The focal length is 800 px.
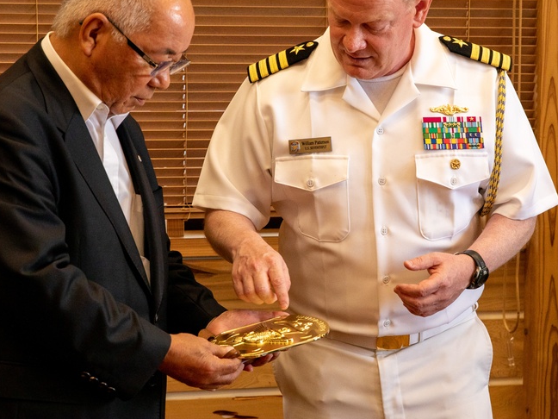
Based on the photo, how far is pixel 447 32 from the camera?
8.44 feet

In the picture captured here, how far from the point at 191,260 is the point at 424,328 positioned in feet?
3.21

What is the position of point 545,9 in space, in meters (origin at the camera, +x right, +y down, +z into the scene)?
(0.84, -0.63, 2.52)

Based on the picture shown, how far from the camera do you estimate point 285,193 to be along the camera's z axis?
1.86 meters

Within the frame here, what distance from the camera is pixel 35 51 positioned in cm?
149

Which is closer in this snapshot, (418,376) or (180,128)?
(418,376)

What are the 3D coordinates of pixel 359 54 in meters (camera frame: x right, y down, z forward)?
(0.17, -0.33, 1.73)

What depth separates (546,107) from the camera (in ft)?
8.36

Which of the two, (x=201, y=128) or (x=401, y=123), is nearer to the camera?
(x=401, y=123)

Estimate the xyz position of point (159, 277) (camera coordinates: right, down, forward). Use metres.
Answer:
(-0.24, 0.13, 1.60)

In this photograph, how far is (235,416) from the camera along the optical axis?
8.59ft

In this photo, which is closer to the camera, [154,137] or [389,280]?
[389,280]

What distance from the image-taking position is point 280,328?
167 cm

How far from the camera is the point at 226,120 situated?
1925 mm

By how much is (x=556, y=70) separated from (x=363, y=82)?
3.24ft

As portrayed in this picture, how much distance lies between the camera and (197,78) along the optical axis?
8.22ft

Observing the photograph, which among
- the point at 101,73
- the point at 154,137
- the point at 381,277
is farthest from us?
the point at 154,137

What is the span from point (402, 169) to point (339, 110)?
197mm

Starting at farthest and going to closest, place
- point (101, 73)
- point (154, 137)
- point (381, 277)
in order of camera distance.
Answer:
point (154, 137), point (381, 277), point (101, 73)

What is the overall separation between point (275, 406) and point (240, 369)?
1130mm

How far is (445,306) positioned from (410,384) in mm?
207

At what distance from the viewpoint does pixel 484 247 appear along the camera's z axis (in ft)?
5.78

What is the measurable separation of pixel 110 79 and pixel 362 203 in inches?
24.7
